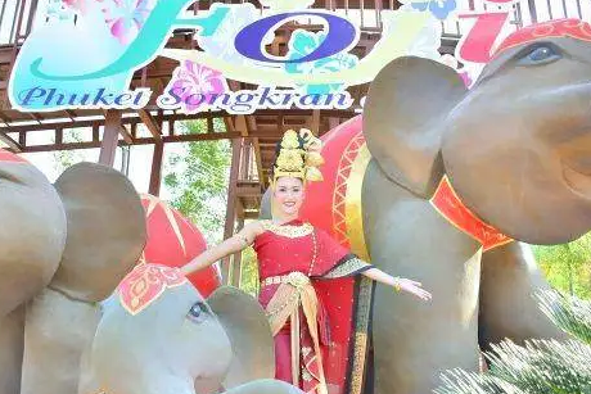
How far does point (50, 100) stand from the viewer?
20.2ft

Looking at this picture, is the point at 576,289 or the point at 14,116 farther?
the point at 576,289

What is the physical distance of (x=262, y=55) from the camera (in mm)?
6318

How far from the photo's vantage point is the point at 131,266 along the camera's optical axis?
2.35 m

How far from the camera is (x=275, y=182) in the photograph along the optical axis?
2342 millimetres

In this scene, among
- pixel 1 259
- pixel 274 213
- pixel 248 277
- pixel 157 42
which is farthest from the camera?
pixel 248 277

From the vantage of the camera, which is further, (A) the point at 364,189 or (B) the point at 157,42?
(B) the point at 157,42

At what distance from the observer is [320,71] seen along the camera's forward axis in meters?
6.22

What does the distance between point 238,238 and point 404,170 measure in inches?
25.5

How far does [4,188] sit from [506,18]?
18.0 feet

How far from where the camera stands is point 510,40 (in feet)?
7.66

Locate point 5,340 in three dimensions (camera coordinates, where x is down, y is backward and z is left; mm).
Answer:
(486, -2289, 978)

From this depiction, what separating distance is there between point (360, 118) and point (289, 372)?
46.3 inches

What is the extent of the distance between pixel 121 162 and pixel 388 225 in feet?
27.4

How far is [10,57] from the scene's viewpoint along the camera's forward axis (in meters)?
6.55

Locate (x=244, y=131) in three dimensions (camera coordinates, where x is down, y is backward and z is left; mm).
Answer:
(-731, -7593, 566)

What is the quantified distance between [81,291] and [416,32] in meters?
4.81

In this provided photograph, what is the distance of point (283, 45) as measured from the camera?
6583mm

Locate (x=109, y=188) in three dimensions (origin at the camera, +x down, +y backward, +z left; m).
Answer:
(-0.03, -2.33, 0.64)

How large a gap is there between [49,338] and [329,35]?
15.4ft

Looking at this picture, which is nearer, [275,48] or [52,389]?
[52,389]

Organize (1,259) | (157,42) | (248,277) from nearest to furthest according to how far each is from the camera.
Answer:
(1,259), (157,42), (248,277)

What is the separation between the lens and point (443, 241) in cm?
237
